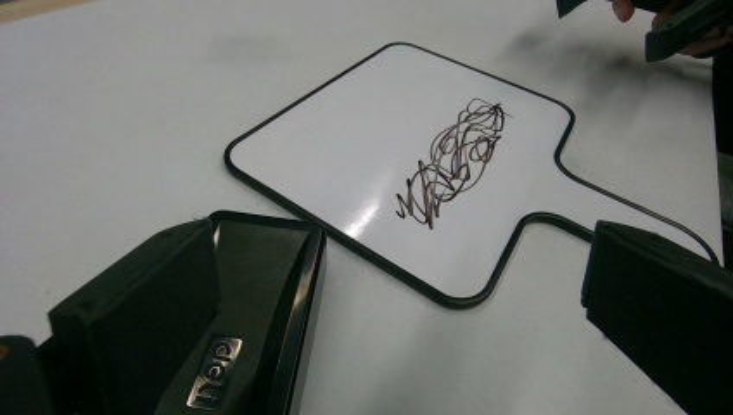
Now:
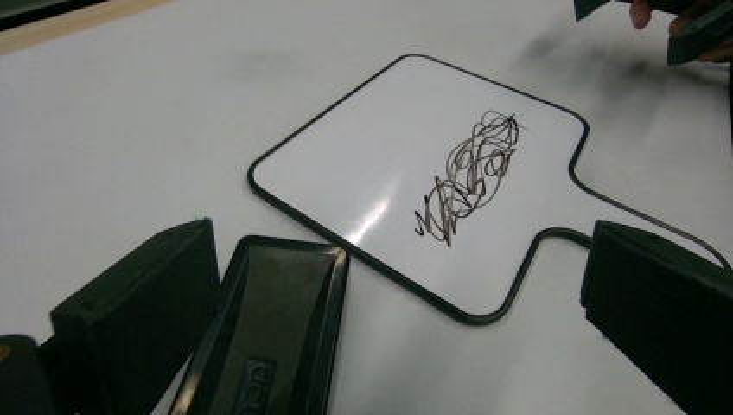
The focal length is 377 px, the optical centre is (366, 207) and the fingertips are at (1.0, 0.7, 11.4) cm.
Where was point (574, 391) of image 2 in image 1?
[557, 376]
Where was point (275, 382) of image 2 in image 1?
[239, 359]
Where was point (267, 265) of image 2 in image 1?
[237, 240]
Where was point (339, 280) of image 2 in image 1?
[313, 258]
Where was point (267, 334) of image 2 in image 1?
[233, 310]
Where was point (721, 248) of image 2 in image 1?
[706, 235]
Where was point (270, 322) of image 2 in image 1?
[237, 298]
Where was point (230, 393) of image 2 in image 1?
[191, 371]
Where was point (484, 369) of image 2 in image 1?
[465, 352]
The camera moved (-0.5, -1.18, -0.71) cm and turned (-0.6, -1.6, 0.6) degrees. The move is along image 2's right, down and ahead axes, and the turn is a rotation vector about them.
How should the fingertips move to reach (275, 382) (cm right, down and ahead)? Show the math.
Same point in image 1: (239, 359)
Lens distortion: small
Corrected for the turn = (239, 359) rotated by (0.6, 1.6, -0.6) degrees = (253, 354)
Disparity in y = 354 - 382 = -28 px
Pixels from centre = 354 - 207 = 147 px
Depth = (focal length * move down - pixels from centre * move ahead) / disparity = (377 * (-1.18) - 147 * (-0.71)) / (-28) = (-444.86 - (-104.37)) / (-28) = -340.49 / (-28) = 12.2 cm
Right of the camera = (x - centre x) * depth / focal length = (275 - 366) * 12.2 / 377 = -2.9 cm
Down from the camera = (y - centre y) * depth / focal length = (382 - 207) * 12.2 / 377 = 5.7 cm
Offset = (right, down, depth) - fingertips = (-2.9, 5.7, 12.2) - (1.0, 0.7, 11.4) = (-3.9, 5.0, 0.8) cm
Between the fingers? no
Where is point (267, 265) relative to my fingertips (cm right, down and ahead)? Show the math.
Same point in image 1: (237, 240)
Lens distortion: small
Corrected for the turn = (237, 240) rotated by (0.6, 1.6, -0.6) degrees = (249, 237)
Disparity in y = 237 - 265 = -28 px
Pixels from centre = 237 - 207 = 30 px
Depth = (focal length * move down - pixels from centre * move ahead) / disparity = (377 * (-1.18) - 30 * (-0.71)) / (-28) = (-444.86 - (-21.3)) / (-28) = -423.56 / (-28) = 15.1 cm
Right of the camera = (x - centre x) * depth / focal length = (267 - 366) * 15.1 / 377 = -4.0 cm
Down from the camera = (y - centre y) * depth / focal length = (265 - 207) * 15.1 / 377 = 2.3 cm
Offset = (right, down, depth) - fingertips = (-4.0, 2.3, 15.1) - (1.0, 0.7, 11.4) = (-5.0, 1.6, 3.7) cm
Between the fingers? no
